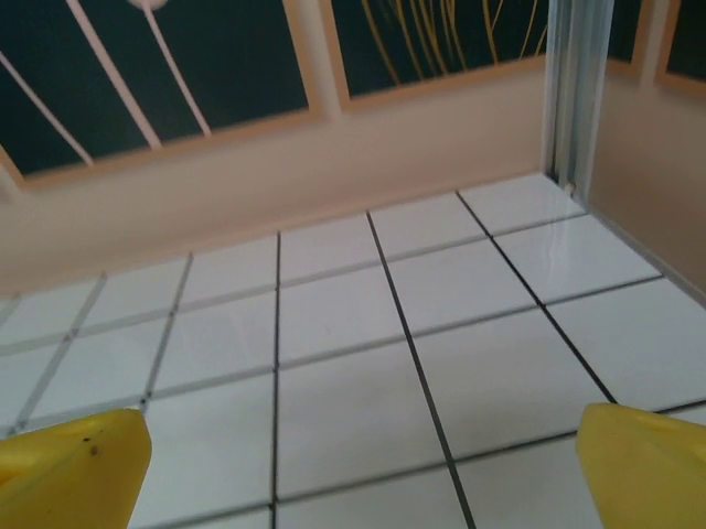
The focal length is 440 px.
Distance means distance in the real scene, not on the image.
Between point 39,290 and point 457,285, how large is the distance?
1.497 feet

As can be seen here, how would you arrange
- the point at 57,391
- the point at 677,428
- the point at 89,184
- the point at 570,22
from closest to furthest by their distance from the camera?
the point at 677,428 → the point at 57,391 → the point at 570,22 → the point at 89,184

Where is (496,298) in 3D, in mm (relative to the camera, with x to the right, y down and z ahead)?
(111, 22, 334)

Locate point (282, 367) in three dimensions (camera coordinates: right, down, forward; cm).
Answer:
(-5.1, 7.2, 31.9)

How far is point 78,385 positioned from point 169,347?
74 mm

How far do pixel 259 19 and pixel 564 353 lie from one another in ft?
1.244

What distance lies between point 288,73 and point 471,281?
26.7cm

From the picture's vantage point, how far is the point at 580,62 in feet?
1.373

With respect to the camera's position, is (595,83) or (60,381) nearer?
(60,381)

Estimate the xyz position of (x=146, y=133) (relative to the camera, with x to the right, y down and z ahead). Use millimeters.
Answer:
(-209, -137, 439)

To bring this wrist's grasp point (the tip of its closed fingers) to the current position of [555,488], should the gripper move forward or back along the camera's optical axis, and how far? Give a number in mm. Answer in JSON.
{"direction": "forward", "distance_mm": 124}

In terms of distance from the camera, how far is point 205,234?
1.636ft

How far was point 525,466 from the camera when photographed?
0.229 metres

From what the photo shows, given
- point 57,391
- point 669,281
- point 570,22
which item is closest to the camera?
point 669,281

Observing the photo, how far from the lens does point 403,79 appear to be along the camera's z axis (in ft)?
1.444

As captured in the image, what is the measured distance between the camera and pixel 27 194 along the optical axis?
0.457 metres

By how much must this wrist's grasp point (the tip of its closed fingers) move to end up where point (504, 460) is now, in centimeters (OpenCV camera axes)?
(8.0, 6.9, 14.0)

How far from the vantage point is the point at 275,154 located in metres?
0.466

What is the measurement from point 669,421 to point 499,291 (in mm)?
268

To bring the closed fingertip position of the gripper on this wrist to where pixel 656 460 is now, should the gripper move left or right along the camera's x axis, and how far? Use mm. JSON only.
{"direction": "right", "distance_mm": 47}

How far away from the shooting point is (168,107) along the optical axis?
429 mm

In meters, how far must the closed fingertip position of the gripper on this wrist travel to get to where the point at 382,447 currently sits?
0.176

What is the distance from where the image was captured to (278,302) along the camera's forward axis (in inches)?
15.19

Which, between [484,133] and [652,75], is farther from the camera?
[484,133]

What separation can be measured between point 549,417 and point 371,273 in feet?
0.622

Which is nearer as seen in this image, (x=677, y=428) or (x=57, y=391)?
(x=677, y=428)

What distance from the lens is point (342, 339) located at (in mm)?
330
